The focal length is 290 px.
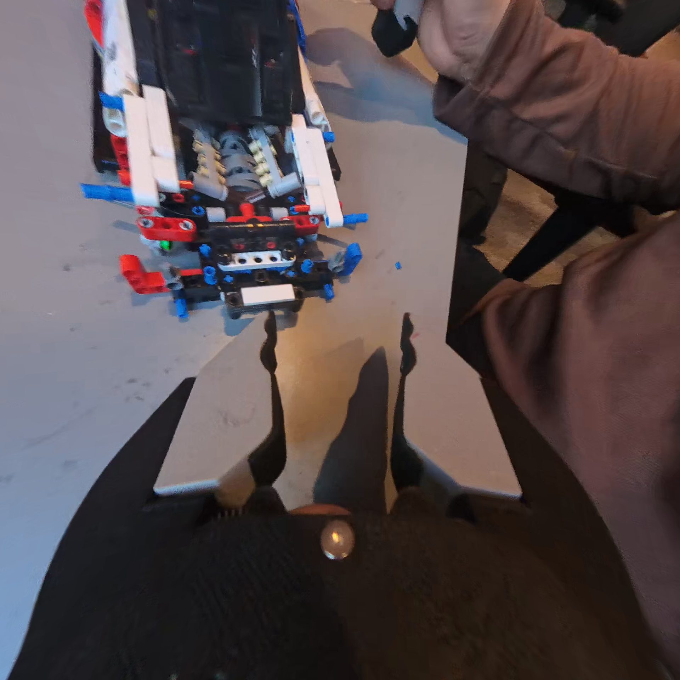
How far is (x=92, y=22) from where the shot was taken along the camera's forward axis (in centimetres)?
15.8

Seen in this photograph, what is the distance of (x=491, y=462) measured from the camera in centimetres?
6.6

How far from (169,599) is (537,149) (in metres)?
0.390

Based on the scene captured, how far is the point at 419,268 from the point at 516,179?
1.744 metres

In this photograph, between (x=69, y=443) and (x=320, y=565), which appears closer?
(x=320, y=565)

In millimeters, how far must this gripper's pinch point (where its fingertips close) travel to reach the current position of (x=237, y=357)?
67

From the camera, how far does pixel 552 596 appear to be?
44 millimetres

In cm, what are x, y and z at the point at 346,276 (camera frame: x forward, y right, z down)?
(18.7, 0.4, -4.1)

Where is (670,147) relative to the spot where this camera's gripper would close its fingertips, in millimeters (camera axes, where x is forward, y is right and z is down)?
(92, 283, -150)

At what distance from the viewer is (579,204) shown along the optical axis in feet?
1.080

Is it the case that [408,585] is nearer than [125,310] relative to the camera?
Yes

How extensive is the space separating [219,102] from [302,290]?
95mm

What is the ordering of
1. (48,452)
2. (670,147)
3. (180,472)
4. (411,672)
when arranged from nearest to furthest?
(411,672), (180,472), (48,452), (670,147)

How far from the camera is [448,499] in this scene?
0.064 m

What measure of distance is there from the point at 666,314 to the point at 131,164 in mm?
305

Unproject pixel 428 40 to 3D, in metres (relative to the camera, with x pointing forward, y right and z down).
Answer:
(0.226, 0.070, -0.237)

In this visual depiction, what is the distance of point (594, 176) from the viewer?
11.10 inches

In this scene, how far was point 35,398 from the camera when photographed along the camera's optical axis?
0.394 ft

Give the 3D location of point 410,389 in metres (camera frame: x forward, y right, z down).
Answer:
(0.086, 0.021, 0.015)

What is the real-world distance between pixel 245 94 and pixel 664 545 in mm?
297

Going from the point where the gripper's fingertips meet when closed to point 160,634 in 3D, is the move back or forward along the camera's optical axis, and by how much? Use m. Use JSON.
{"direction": "back", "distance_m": 0.112}

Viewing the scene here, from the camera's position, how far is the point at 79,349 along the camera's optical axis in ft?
0.427

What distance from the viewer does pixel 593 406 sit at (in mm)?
178

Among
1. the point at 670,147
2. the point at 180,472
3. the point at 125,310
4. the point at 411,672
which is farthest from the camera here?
the point at 670,147

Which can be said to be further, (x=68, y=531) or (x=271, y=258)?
(x=271, y=258)

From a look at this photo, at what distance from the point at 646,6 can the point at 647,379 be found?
0.983m

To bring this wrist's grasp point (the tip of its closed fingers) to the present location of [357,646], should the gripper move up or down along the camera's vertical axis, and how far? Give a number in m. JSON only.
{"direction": "down", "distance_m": 0.057}
